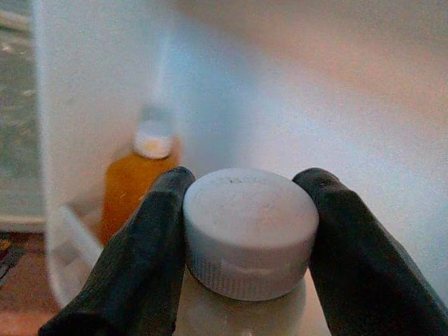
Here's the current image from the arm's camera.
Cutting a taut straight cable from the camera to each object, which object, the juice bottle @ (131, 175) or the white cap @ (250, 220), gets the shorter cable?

The white cap.

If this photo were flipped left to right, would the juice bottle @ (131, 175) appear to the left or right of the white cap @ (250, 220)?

Right.

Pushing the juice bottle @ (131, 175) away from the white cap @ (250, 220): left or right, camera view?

Left.

